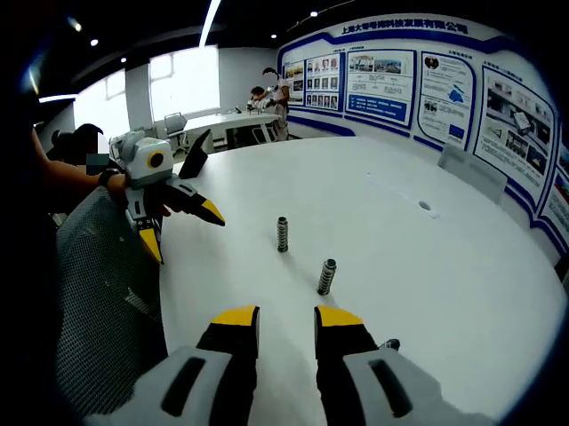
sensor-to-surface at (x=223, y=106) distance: 3.5 metres
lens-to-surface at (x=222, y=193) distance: 0.4 metres
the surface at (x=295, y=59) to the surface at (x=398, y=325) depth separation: 2.7 metres
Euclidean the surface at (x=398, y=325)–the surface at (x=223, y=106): 4.6 metres
